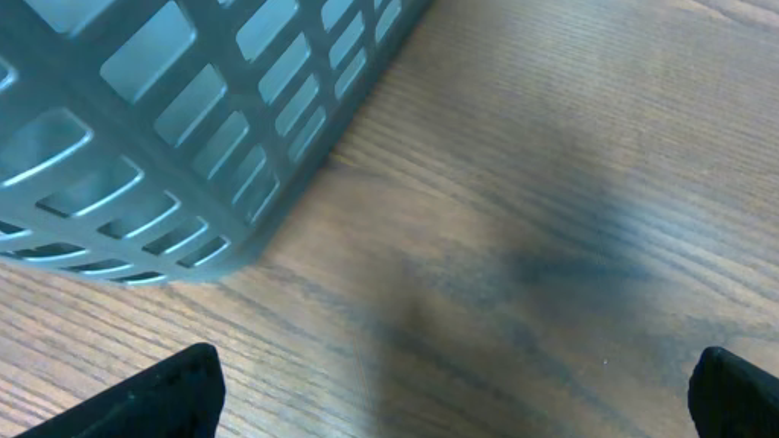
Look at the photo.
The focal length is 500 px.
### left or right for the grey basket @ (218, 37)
left

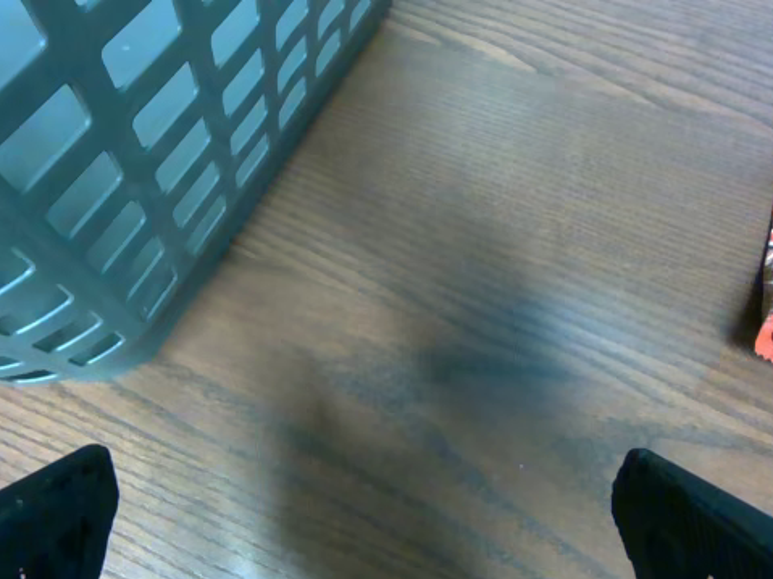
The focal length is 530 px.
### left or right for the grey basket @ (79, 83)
left

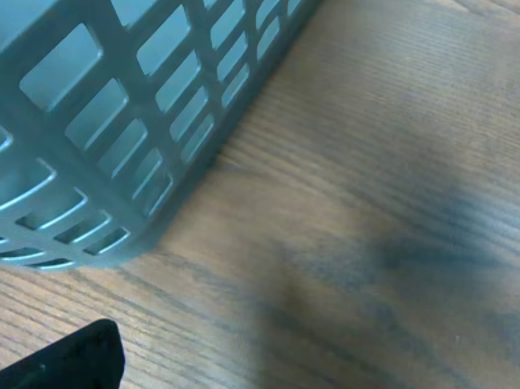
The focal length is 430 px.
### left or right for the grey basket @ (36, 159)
left

